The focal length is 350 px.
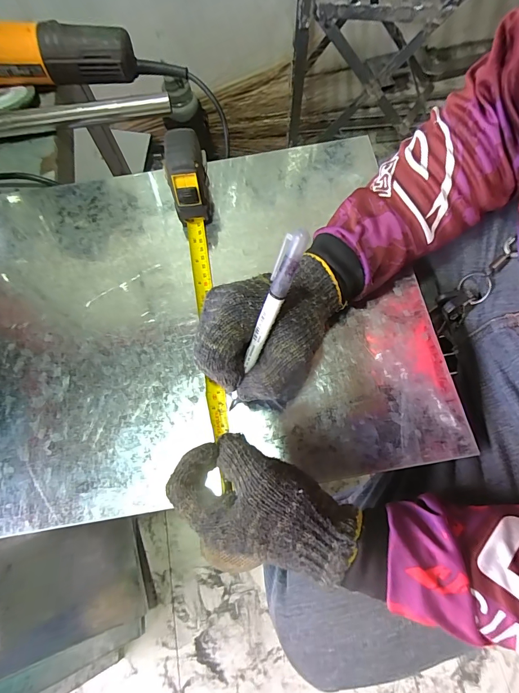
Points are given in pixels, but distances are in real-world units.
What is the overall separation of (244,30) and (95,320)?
1.197 metres

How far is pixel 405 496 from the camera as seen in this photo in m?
0.312

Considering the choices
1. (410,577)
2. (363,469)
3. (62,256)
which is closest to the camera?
(410,577)

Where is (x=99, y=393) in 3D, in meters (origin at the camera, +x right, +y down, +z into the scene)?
(-0.145, 0.042, 0.320)

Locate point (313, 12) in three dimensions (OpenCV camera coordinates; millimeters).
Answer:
(104, -647, 684)

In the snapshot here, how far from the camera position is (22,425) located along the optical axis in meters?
0.309

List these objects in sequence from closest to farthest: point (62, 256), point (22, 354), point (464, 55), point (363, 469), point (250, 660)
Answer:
point (363, 469) < point (22, 354) < point (62, 256) < point (250, 660) < point (464, 55)

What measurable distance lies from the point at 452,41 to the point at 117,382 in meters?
1.521

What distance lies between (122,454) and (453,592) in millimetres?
254

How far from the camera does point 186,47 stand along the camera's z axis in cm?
108.3

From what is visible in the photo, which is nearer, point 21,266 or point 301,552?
point 301,552

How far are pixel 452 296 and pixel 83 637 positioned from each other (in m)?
0.726

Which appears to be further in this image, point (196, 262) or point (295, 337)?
point (196, 262)

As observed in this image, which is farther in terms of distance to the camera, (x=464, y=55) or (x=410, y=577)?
(x=464, y=55)

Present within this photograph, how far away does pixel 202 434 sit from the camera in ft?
0.995

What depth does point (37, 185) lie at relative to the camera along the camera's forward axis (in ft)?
1.319

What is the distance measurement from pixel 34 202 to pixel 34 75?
18.5cm

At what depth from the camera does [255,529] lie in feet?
0.778

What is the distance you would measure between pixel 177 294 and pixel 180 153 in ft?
0.421

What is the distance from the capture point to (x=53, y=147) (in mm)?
423

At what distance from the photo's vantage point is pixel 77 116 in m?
0.424

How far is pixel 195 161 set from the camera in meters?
0.324

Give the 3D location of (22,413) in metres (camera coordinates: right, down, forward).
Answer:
(-0.210, 0.060, 0.313)
